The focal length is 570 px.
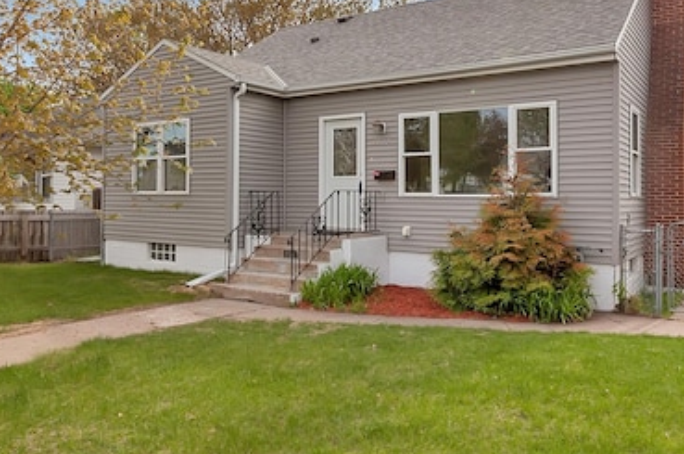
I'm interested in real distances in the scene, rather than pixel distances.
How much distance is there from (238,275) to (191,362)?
4.48 metres

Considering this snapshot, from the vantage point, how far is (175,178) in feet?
39.2

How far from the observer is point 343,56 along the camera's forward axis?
12.0 metres

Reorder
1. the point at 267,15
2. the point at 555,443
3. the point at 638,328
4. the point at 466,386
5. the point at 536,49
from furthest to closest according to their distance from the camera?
the point at 267,15, the point at 536,49, the point at 638,328, the point at 466,386, the point at 555,443

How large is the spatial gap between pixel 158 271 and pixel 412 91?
6476mm

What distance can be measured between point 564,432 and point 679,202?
25.9 feet

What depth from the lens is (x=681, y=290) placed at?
32.7ft

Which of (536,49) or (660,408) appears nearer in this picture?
(660,408)

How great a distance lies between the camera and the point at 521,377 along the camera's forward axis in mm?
4757

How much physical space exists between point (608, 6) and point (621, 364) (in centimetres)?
673

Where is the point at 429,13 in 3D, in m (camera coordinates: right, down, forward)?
(1.93, -4.68, 12.30)

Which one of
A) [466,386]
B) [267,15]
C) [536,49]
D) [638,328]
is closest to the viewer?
[466,386]

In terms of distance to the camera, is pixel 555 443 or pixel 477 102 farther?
pixel 477 102

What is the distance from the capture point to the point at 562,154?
28.2 feet

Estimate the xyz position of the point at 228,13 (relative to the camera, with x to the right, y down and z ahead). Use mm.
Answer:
(-4332, -8267, 22154)

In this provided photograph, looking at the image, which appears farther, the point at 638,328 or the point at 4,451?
the point at 638,328

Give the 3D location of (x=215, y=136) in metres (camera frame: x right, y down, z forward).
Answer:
(-2.40, -1.76, 11.09)

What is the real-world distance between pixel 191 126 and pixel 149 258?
312 cm

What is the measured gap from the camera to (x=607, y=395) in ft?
14.1

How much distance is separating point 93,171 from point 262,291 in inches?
122

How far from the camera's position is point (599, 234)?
830 centimetres

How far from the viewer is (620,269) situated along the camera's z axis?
8.29 metres

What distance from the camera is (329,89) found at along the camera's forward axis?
10897 mm
